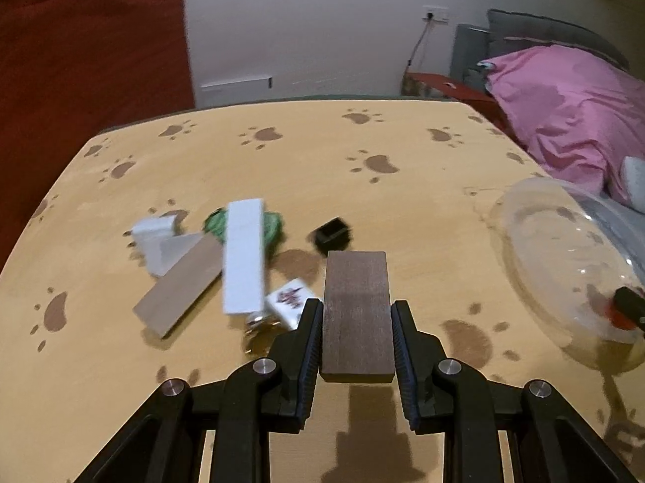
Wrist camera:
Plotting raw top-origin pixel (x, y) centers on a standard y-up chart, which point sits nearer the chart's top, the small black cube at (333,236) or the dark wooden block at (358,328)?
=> The dark wooden block.
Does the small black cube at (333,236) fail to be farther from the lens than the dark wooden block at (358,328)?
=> No.
